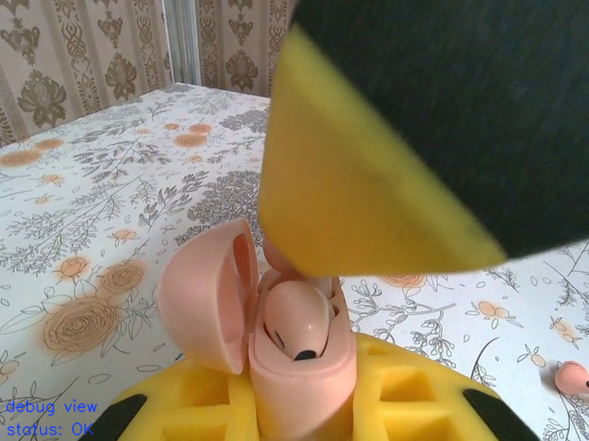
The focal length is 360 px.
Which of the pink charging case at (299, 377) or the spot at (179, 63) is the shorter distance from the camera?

The pink charging case at (299, 377)

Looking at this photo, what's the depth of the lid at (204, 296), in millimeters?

Around 58 millimeters

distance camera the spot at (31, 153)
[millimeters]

Around 393 millimeters

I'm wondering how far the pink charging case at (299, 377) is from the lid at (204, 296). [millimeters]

Around 20 millimeters

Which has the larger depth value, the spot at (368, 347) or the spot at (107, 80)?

The spot at (107, 80)

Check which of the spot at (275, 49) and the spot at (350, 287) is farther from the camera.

The spot at (275, 49)

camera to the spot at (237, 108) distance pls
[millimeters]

Around 560 millimeters

